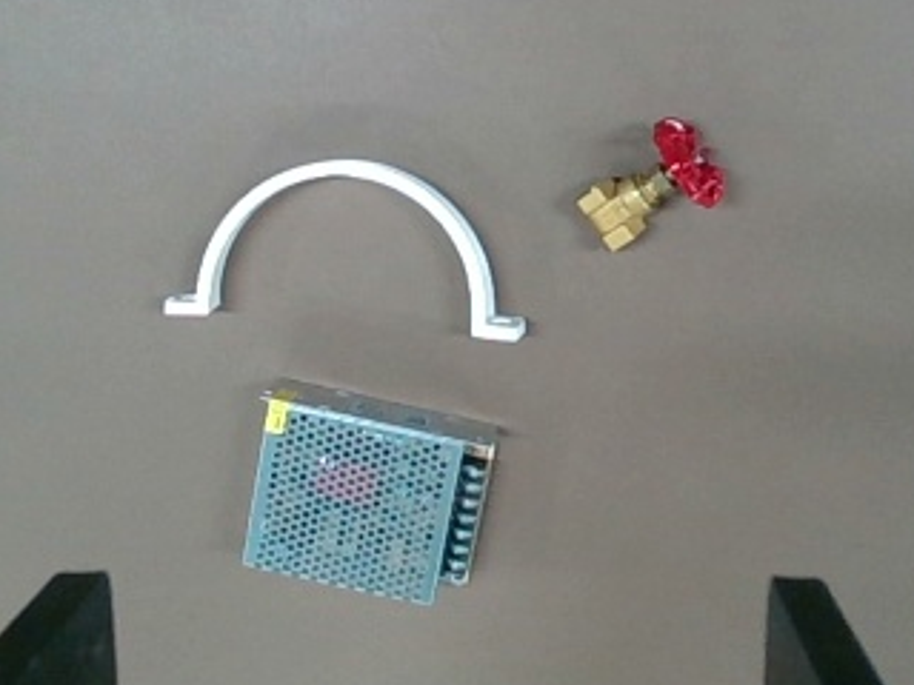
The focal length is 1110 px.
> Within 20 millimetres, is the end effector aimed at the white curved clip seen at <489, 323>?
[A] Yes
[B] No
[B]
> tcp to the white curved clip seen at <489, 323> along the approach axis, how far
[A] 254 millimetres
[B] 437 millimetres
[B]
